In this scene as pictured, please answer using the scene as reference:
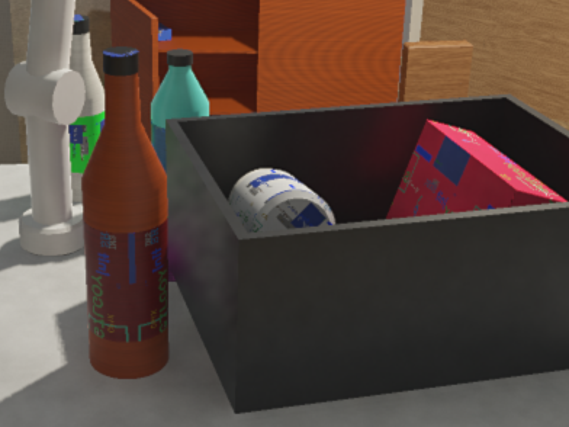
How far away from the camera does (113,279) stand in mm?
916

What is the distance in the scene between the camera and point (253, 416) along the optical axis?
91.7 cm

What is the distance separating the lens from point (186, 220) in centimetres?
104.4

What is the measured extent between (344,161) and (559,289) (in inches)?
12.07

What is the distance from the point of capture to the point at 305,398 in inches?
36.60

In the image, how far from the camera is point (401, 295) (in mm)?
914

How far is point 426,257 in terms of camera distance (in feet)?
2.972

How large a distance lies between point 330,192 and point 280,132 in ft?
0.320

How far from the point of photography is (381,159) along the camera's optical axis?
1.190m

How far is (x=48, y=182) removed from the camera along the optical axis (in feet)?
3.782

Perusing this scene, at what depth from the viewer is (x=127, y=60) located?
0.859 m

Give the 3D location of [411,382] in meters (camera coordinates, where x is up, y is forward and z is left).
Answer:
(-0.153, 0.958, -0.114)

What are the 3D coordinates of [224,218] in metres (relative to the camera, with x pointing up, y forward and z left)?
(-0.004, 0.886, 0.051)

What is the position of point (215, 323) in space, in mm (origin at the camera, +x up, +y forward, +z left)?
(-101, 957, 63)
